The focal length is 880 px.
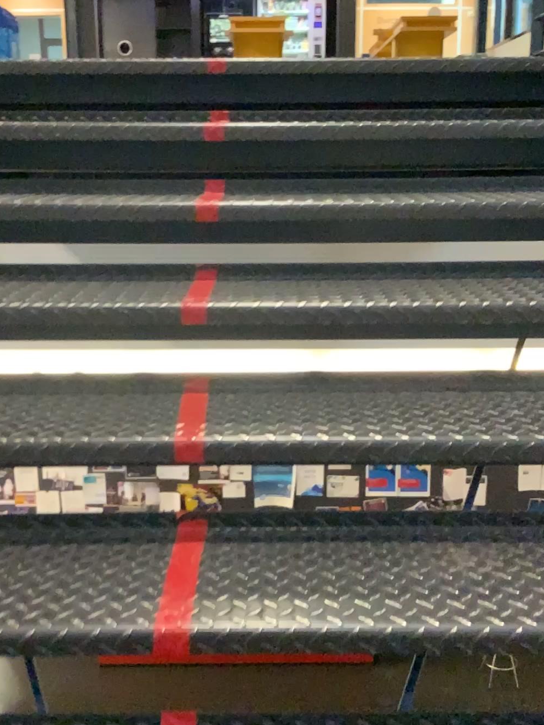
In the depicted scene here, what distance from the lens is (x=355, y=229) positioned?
6.73 ft

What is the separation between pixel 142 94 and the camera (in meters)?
2.49

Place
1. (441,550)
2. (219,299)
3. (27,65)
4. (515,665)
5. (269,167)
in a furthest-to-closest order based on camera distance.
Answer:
1. (27,65)
2. (269,167)
3. (219,299)
4. (441,550)
5. (515,665)

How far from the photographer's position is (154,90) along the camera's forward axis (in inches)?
98.3

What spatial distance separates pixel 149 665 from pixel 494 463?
635mm

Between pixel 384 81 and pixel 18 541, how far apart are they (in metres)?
1.69

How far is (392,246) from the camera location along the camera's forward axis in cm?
201

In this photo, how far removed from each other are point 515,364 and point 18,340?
99cm

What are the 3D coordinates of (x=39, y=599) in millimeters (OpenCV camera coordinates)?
(-330, 336, 1240)

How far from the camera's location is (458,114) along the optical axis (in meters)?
2.47

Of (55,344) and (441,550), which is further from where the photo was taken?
(55,344)

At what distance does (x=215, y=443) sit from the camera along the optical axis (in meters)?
1.43

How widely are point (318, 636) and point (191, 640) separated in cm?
17

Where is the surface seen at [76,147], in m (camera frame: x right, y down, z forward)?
(-0.51, -0.56, 2.30)

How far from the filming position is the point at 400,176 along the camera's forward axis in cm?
221

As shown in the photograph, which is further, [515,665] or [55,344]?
[55,344]

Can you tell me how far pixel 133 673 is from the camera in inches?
48.0

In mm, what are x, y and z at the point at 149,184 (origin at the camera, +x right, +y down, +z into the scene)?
(-304, -443, 2194)

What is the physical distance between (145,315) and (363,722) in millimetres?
863

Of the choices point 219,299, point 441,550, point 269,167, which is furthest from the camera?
point 269,167

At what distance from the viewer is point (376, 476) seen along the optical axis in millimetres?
1447

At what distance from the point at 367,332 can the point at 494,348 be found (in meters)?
0.27

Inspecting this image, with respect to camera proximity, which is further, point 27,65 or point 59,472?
point 27,65
